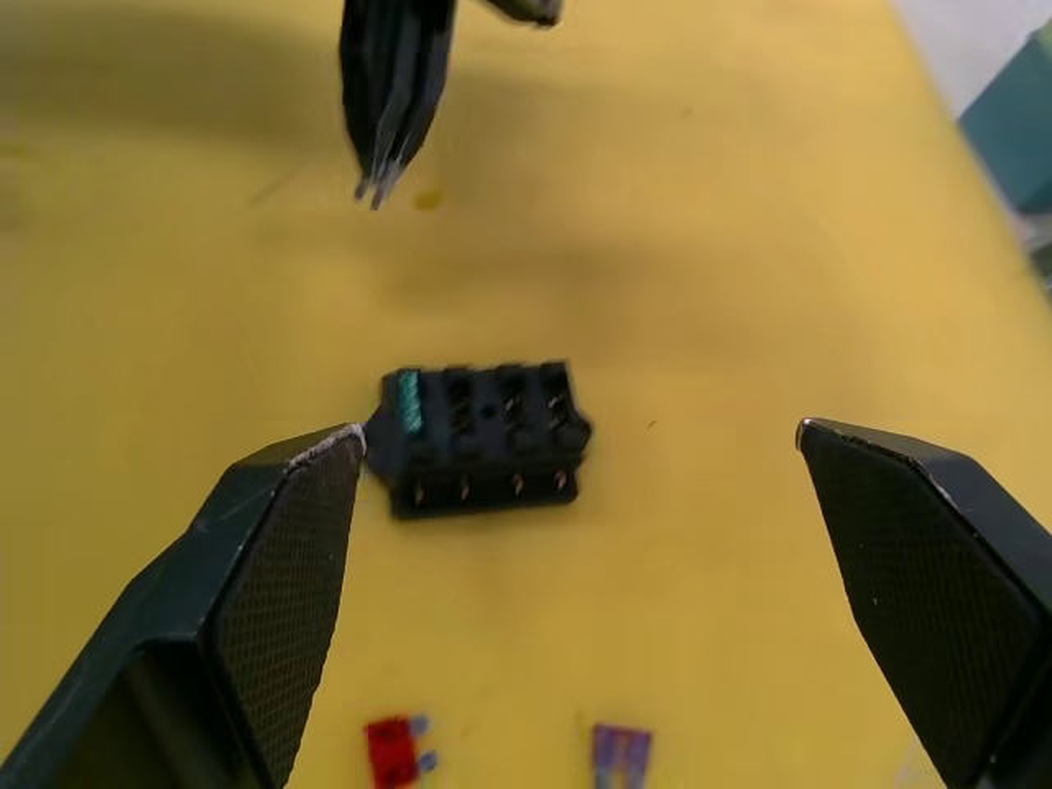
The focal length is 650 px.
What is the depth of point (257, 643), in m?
0.065
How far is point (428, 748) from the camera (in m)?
0.185
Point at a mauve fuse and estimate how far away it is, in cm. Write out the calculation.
Position in the image: (620, 753)
Endpoints: (592, 756), (648, 756)
Apparent size = 648 − 592 = 56 px
Physical size ≈ 1.8 cm
Distance from the camera = focal length × physical size / apparent size = 650 × 1.8 / 56 = 20.9 cm
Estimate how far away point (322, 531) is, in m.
0.085
